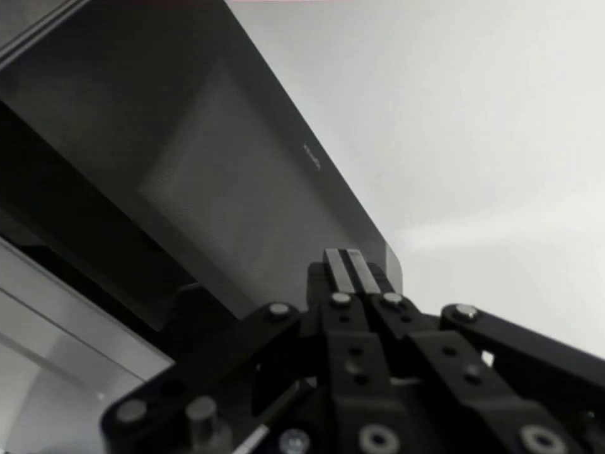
Along the camera's viewing axis, the surface at column 249, row 341 is 10.8 centimeters out.
Measured from the camera, the surface at column 345, row 70 is 35.3 centimeters away.
Looking through the camera, the surface at column 593, row 381 is about 10.5 centimeters away.
Of the surface at column 449, row 221 and the surface at column 387, row 285, the camera is farther from the surface at column 449, row 221.
A straight line from the surface at column 345, row 70 to the surface at column 387, row 285 would be 24.6 centimeters long.
